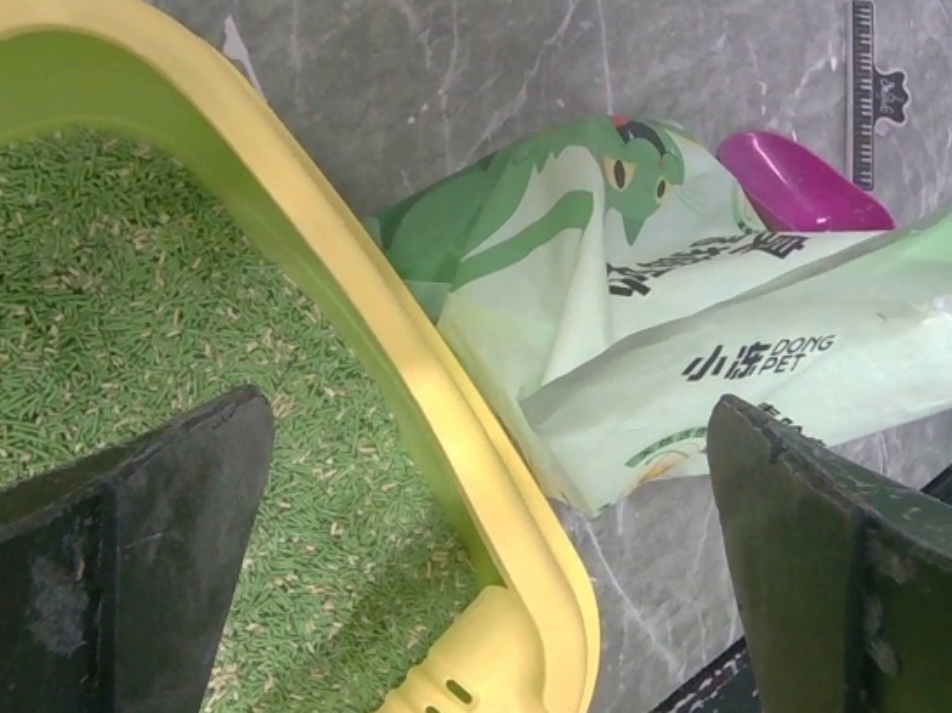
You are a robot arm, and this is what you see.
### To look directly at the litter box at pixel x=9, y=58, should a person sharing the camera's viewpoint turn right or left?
Left.

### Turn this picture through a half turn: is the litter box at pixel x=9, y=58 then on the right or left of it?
Right.

